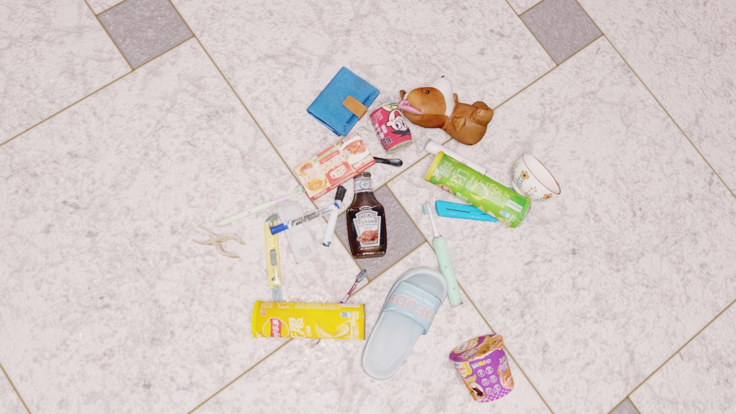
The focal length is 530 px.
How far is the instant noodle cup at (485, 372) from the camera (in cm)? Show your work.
Opposite edges: (474, 337), (490, 401)
Actual span across the view ≈ 12.7 cm
Apparent span = √((490 - 474)² + (401 - 337)²) = 66 px
Depth = focal length × actual span / apparent span = 530 × 12.7 / 66 = 102.0 cm
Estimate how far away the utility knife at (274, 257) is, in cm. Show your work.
Opposite edges: (270, 215), (275, 301)
Actual span across the view ≈ 17.2 cm
Apparent span = √((275 - 270)² + (301 - 215)²) = 86 px
Depth = focal length × actual span / apparent span = 530 × 17.2 / 86 = 106.0 cm
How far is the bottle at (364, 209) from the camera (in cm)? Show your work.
Opposite edges: (362, 172), (369, 258)
Actual span across the view ≈ 17.7 cm
Apparent span = √((369 - 362)² + (258 - 172)²) = 86 px
Depth = focal length × actual span / apparent span = 530 × 17.7 / 86 = 109.1 cm
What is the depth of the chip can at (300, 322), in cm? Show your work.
Opposite edges: (251, 318), (364, 321)
Actual span across the view ≈ 21.5 cm
Apparent span = √((364 - 251)² + (321 - 318)²) = 113 px
Depth = focal length × actual span / apparent span = 530 × 21.5 / 113 = 100.8 cm
